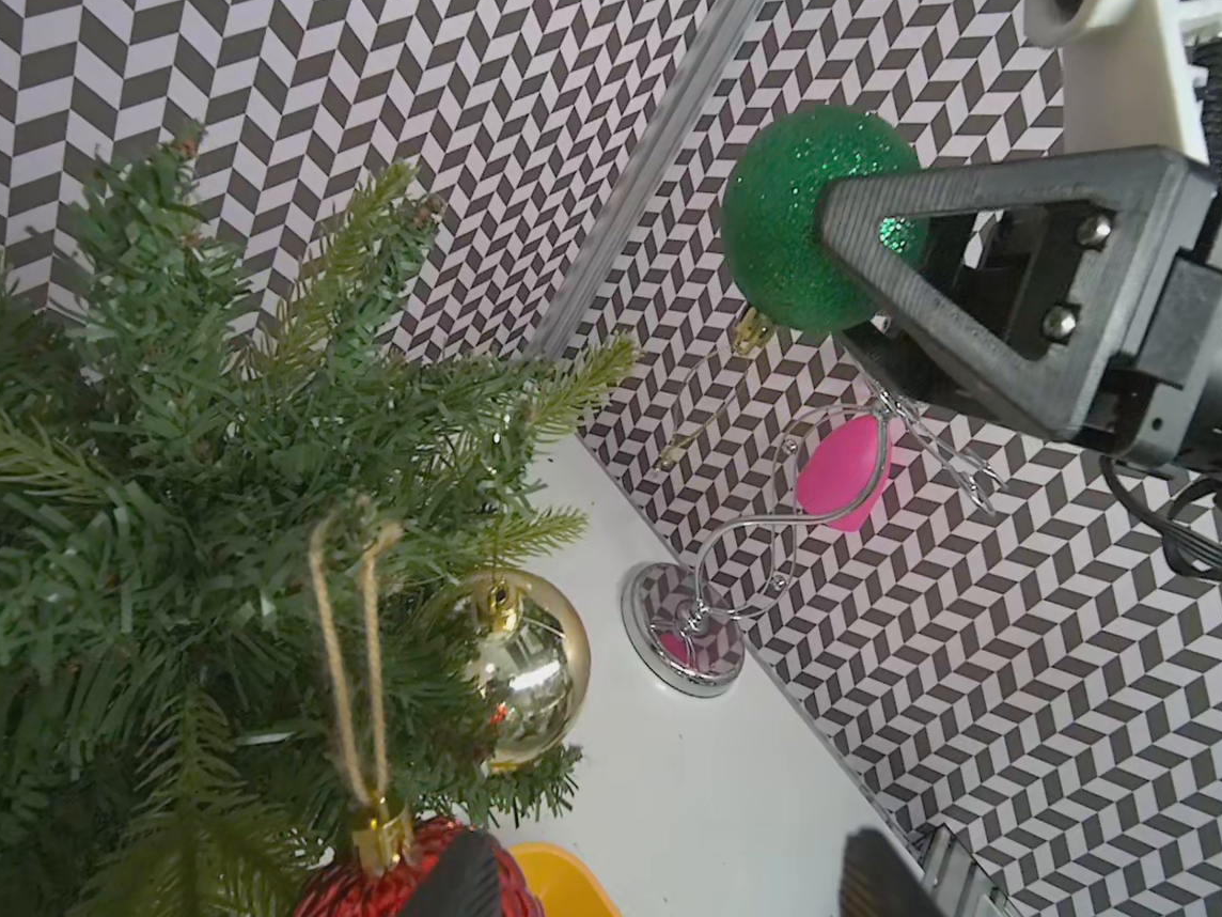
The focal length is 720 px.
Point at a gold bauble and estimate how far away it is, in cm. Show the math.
Pixel: (529, 655)
Edges: (493, 571), (554, 744)
Apparent size = sqrt((554 - 493)^2 + (744 - 571)^2) = 183 px
Physical size: about 5.2 cm
Depth = focal length * physical size / apparent size = 720 * 5.2 / 183 = 20.5 cm
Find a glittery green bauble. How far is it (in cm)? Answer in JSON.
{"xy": [828, 143], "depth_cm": 18.2}
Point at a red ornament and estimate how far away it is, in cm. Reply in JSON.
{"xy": [351, 900], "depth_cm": 13.6}
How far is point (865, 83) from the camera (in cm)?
68.0
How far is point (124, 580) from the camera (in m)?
0.148
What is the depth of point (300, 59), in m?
0.477
